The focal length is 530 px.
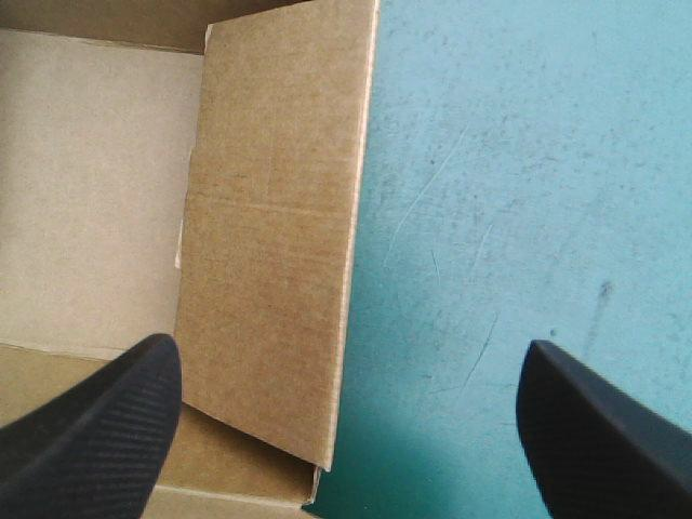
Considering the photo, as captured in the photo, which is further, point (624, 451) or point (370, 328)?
point (370, 328)

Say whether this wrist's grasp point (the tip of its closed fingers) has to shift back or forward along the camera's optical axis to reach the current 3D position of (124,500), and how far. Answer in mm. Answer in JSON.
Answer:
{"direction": "back", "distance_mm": 26}

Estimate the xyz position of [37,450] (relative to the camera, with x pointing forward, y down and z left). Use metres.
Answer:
(0.074, 0.030, 0.042)

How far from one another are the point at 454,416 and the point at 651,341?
11.6cm

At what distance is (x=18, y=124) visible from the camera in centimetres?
30.8

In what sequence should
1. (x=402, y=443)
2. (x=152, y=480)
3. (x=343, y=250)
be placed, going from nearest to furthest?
(x=152, y=480), (x=343, y=250), (x=402, y=443)

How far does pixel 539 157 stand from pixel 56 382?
0.282 m

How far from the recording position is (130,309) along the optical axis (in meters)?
0.300

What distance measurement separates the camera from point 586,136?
30.5 centimetres

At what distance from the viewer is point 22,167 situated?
0.306 metres

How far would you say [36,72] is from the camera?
30.9 centimetres

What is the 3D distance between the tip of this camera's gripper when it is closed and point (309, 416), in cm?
6.7

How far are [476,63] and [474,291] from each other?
0.131 m

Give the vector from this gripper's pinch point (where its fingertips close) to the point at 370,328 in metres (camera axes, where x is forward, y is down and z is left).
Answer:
(0.177, 0.021, -0.013)

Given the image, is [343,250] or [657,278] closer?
[343,250]

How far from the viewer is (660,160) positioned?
0.303 meters

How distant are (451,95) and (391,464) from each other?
0.209 meters

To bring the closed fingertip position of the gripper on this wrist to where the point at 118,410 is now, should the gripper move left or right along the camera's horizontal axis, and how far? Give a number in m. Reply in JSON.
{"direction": "left", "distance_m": 0.040}

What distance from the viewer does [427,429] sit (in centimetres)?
29.5

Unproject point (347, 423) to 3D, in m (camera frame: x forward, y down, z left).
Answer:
(0.296, 0.104, -0.002)

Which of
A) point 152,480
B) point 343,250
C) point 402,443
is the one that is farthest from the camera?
point 402,443

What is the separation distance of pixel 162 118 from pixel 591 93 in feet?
0.804

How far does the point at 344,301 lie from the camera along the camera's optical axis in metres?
0.176

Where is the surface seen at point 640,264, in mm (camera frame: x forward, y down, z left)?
(300, 17, -165)

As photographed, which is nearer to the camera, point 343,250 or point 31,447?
point 31,447

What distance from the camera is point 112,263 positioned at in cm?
30.2
